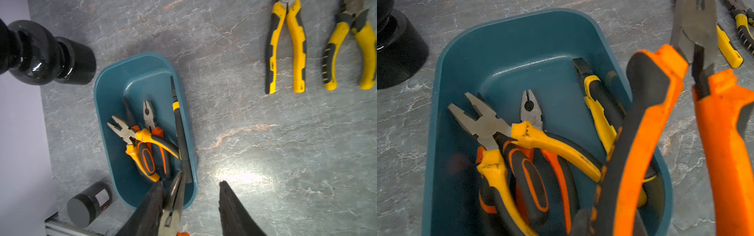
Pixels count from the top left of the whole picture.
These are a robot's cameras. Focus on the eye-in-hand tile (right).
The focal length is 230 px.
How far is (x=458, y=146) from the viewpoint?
23.1 centimetres

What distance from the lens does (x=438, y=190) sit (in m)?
0.19

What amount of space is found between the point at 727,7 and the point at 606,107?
0.962 feet

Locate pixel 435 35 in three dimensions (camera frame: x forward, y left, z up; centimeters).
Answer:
(36.8, 18.8, 11.7)

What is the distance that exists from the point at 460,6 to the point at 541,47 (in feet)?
0.63

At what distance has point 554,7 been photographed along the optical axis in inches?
14.74

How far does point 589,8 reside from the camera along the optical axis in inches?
14.35

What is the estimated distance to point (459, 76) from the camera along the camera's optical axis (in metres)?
0.27

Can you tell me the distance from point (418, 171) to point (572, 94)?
0.562 ft

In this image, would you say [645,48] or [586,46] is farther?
[645,48]

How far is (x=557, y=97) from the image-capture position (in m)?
0.28

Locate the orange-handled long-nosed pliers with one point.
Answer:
(729, 172)

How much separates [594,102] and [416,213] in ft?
0.62

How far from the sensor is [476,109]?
0.758ft

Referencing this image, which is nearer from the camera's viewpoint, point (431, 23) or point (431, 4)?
point (431, 23)

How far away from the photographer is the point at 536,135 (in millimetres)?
221

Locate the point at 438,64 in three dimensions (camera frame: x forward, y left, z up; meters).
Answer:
(0.243, 0.119, 0.050)

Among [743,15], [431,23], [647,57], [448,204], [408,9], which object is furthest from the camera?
[408,9]
